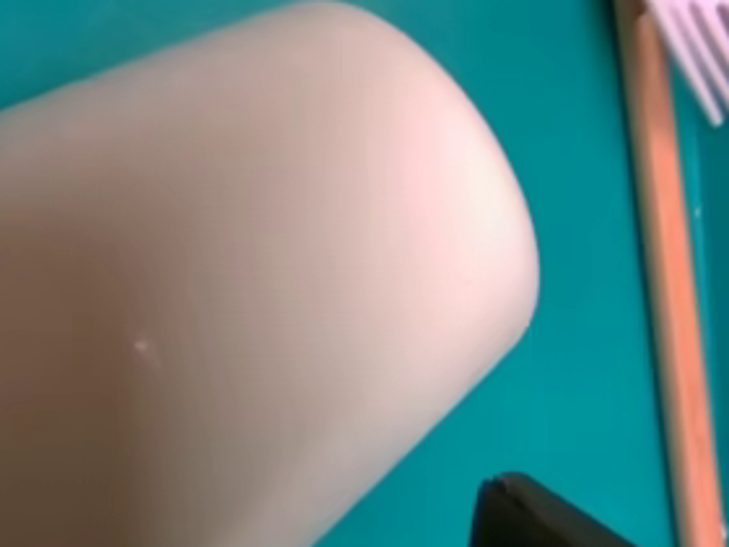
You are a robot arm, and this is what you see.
> What is the Euclidean distance between pixel <597, 16> and pixel <380, 517>?
1) 10.1 cm
2) 5.0 cm
1)
> Is the separation between pixel <597, 16> and the camera under 10 cm?
1) No
2) Yes
1)
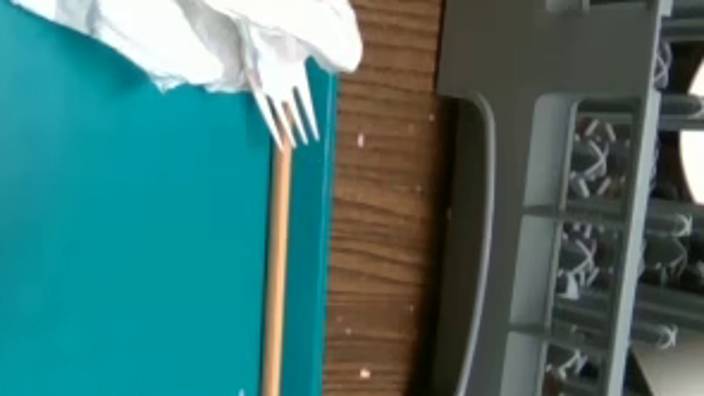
> What is the Euclidean distance between pixel <41, 46> and pixel <206, 8>?
1) 5.6 cm
2) 2.6 cm
1)
> Is the separation between pixel <366, 125> and the camera under 70 cm?
1) Yes
2) No
1)
